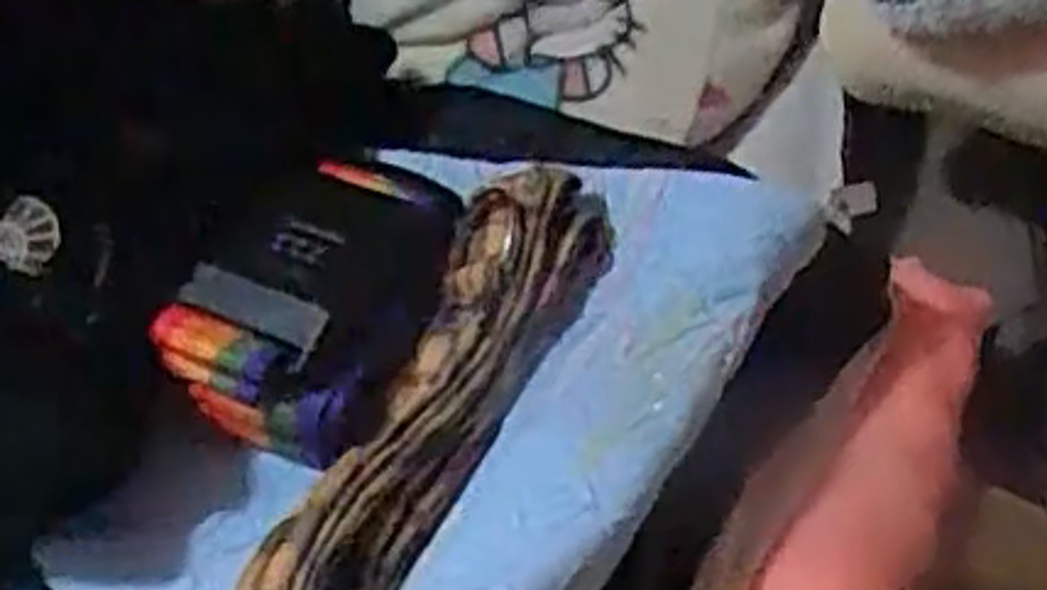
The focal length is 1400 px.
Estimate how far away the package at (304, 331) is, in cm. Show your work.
Edges: (377, 162), (233, 436)
Physical size ≈ 10.6 cm
Size in pixels = √((377 - 233)² + (436 - 162)²) = 310 px
Depth = focal length · physical size / size in pixels = 1400 · 10.6 / 310 = 47.9 cm
